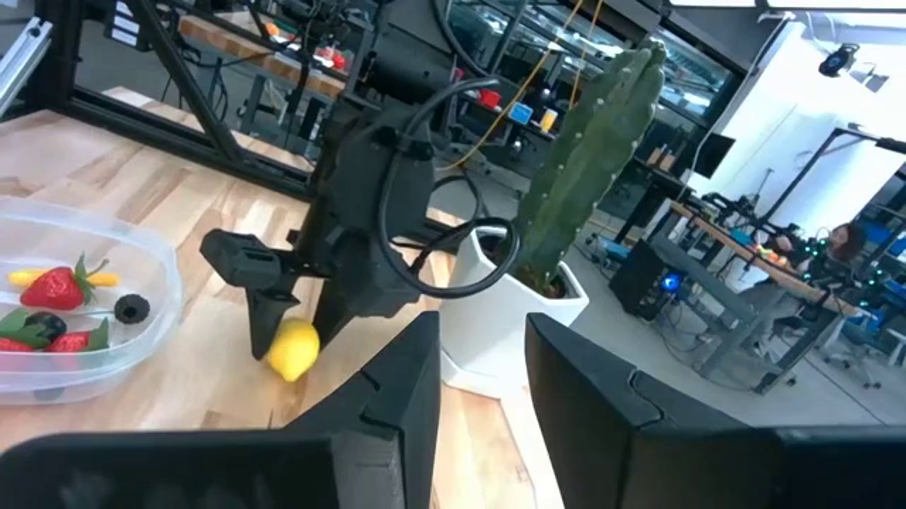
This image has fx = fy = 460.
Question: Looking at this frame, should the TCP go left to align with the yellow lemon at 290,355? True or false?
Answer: True

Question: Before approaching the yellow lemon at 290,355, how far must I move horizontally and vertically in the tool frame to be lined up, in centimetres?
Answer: The in-plane displacement from the gripper axis to the yellow lemon at 290,355 amounts to 14 centimetres to the left and 15 centimetres down.

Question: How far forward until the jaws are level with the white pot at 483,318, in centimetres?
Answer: In the gripper's forward direction, the gap from the tips to the white pot at 483,318 measures 30 centimetres.

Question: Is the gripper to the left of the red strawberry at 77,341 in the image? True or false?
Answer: False

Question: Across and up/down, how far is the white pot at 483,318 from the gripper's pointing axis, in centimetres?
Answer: The sideways and vertical offset from the gripper's axis to the white pot at 483,318 is 2 centimetres to the right and 16 centimetres down.

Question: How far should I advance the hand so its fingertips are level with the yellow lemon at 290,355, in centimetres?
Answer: Ignoring sideways offset, the yellow lemon at 290,355 is ahead of the fingertips along the gripper's pointing direction by 21 centimetres.

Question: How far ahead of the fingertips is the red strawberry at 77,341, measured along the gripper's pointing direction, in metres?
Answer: Looking down the gripper's axis, the fingertips are behind the red strawberry at 77,341 by 0.16 metres.

